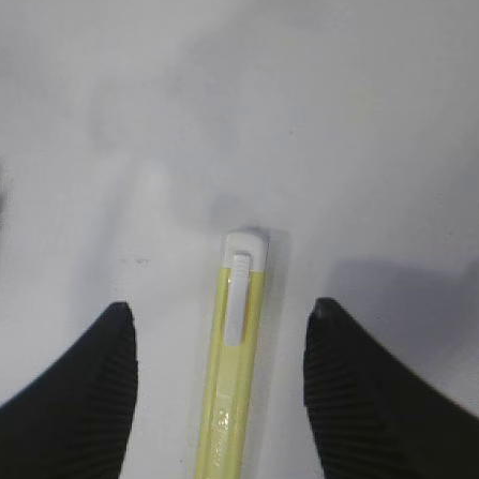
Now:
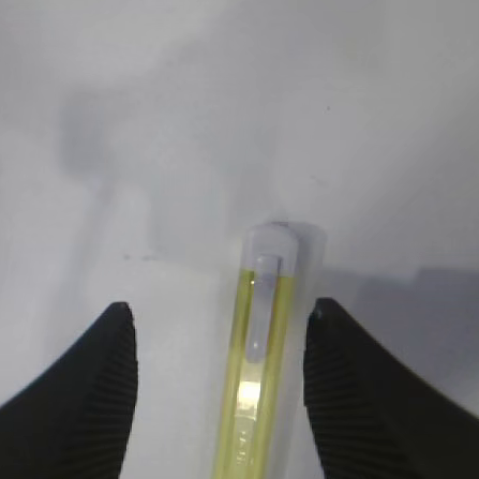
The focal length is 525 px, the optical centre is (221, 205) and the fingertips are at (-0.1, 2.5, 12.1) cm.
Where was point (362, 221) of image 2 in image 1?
[321, 224]
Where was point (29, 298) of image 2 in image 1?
[39, 296]
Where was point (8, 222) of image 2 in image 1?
[20, 231]
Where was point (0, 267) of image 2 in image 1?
[13, 270]
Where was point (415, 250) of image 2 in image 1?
[366, 247]
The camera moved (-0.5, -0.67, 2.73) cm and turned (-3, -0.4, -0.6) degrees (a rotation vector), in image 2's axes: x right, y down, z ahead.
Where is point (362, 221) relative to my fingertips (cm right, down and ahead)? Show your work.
In image 1: (321, 224)
Lens distortion: small
Without the rotation = (321, 224) rotated by (3, 0.4, 0.6) degrees = (325, 198)
Parallax in x = 325 - 362 = -37 px
Pixels from centre = 325 - 221 = 104 px
Depth = (focal length * move right - pixels from centre * move ahead) / parallax = (525 * (-0.5) - 104 * 2.73) / (-37) = (-262.5 - 283.92) / (-37) = -546.42 / (-37) = 14.8 cm
Right of the camera = (x - centre x) * depth / focal length = (362 - 221) * 14.8 / 525 = 4.0 cm
Down from the camera = (y - centre y) * depth / focal length = (221 - 205) * 14.8 / 525 = 0.5 cm
From the fingertips = (right, down, depth) - fingertips = (4.0, 0.5, 14.8) - (-0.1, 2.5, 12.1) = (4.1, -2.0, 2.7) cm
Between the fingers? no
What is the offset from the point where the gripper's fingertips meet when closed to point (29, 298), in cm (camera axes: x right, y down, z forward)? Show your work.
In image 1: (39, 296)
Lens distortion: small
Without the rotation = (39, 296) rotated by (3, 0.4, 0.6) degrees = (44, 266)
Parallax in y = 266 - 298 = -32 px
Pixels from centre = 266 - 205 = 61 px
Depth = (focal length * move down - pixels from centre * move ahead) / parallax = (525 * (-0.67) - 61 * 2.73) / (-32) = (-351.75 - 166.53) / (-32) = -518.28 / (-32) = 16.2 cm
Right of the camera = (x - centre x) * depth / focal length = (29 - 221) * 16.2 / 525 = -5.9 cm
Down from the camera = (y - centre y) * depth / focal length = (298 - 205) * 16.2 / 525 = 2.9 cm
From the fingertips = (right, down, depth) - fingertips = (-5.9, 2.9, 16.2) - (-0.1, 2.5, 12.1) = (-5.8, 0.4, 4.1) cm
Between the fingers? no
